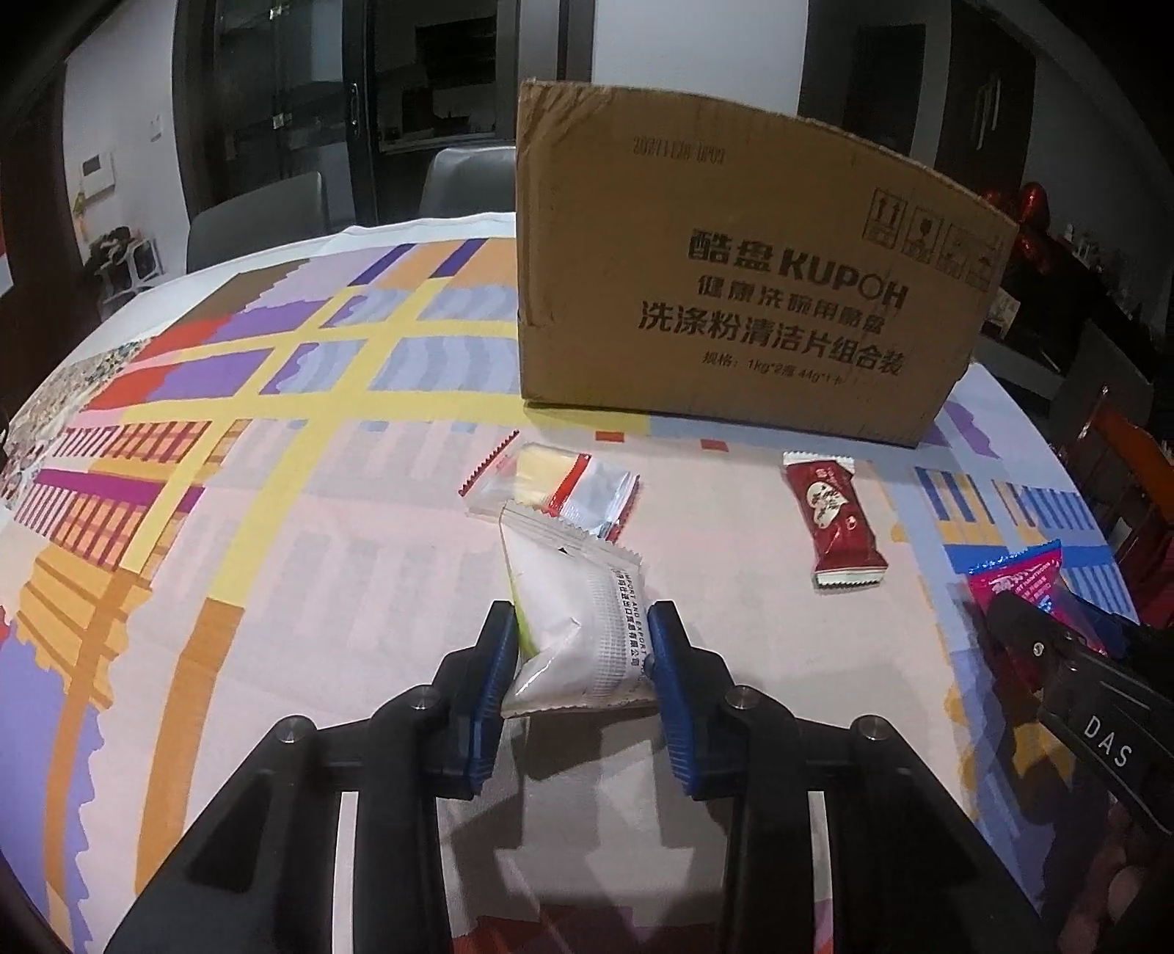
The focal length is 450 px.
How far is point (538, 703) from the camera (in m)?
0.09
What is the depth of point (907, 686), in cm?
12.3
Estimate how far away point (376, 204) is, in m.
1.17
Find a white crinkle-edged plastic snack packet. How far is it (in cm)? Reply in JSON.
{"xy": [577, 588], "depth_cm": 10.8}
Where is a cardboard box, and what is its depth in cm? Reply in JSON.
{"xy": [715, 256], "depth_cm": 14.9}
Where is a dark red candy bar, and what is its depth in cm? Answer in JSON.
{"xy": [850, 558], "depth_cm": 14.8}
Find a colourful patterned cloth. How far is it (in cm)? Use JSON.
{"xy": [242, 541], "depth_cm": 15.5}
